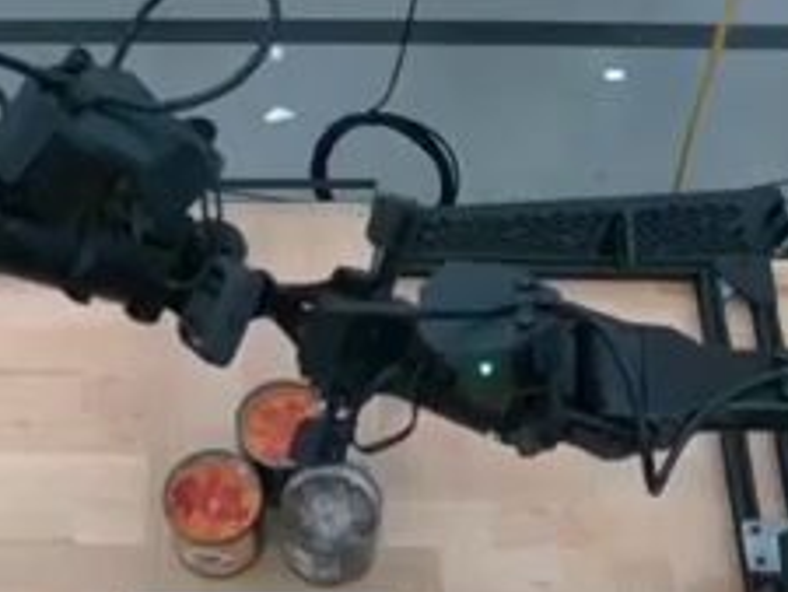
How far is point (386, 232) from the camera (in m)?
0.674
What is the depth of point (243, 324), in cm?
60.9
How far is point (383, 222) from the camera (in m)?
0.675
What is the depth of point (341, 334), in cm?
63.3
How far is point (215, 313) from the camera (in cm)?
60.1
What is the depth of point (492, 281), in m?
0.597
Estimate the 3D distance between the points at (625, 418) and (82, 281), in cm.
31.8
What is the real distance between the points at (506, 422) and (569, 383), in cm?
4.5
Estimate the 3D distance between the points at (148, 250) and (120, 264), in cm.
1.9
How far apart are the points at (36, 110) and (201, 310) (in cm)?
13.9
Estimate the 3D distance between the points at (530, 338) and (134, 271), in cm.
22.3
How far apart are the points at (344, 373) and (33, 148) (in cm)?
21.1
